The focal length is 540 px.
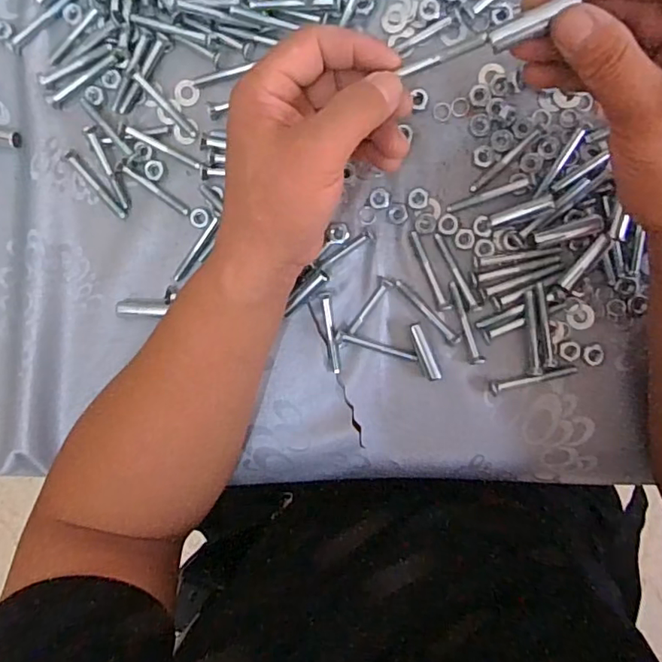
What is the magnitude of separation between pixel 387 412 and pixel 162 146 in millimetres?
233

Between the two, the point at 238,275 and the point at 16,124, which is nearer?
the point at 238,275

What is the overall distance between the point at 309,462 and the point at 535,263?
0.20m

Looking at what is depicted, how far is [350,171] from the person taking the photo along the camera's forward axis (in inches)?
13.91

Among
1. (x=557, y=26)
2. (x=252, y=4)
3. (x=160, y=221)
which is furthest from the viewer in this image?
(x=160, y=221)

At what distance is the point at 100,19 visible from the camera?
1.146ft

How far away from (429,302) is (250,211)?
0.479 ft

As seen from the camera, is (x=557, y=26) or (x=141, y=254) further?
(x=141, y=254)

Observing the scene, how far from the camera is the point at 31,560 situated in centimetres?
31.7

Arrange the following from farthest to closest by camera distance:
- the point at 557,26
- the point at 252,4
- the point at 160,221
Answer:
1. the point at 160,221
2. the point at 252,4
3. the point at 557,26

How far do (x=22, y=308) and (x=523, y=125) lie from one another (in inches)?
14.06

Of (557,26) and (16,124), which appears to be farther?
(16,124)

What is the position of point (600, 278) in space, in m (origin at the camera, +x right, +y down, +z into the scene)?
(0.172, -0.033, 0.348)

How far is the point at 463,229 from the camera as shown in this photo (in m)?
0.35

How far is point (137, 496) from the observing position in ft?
1.02

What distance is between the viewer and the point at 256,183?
260 mm

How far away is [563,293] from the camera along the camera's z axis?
13.51 inches

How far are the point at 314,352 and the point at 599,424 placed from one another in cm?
19.6

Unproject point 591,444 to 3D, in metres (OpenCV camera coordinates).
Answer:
(0.175, 0.076, 0.366)

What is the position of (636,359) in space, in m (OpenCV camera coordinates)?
(0.195, 0.019, 0.349)

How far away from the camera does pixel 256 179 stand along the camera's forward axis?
25.9 cm

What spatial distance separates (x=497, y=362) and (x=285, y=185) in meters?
0.19

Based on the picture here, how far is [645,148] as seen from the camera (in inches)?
9.32
